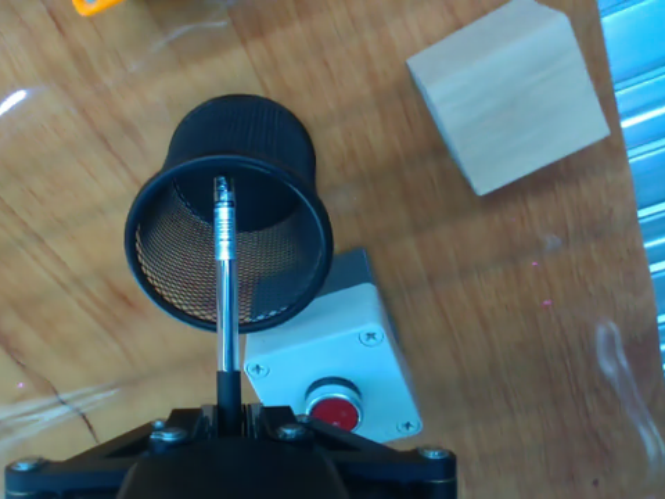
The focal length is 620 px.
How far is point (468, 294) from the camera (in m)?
0.381
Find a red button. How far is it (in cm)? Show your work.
Position in the image: (335, 410)
Edge pixels: (317, 403), (358, 420)
Apparent size = sqrt((358 - 317)^2 + (420 - 403)^2) = 44 px
Physical size ≈ 2.2 cm
Distance = focal length * physical size / apparent size = 620 * 2.2 / 44 = 31.0 cm
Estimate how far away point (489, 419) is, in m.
0.428
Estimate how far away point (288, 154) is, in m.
0.276
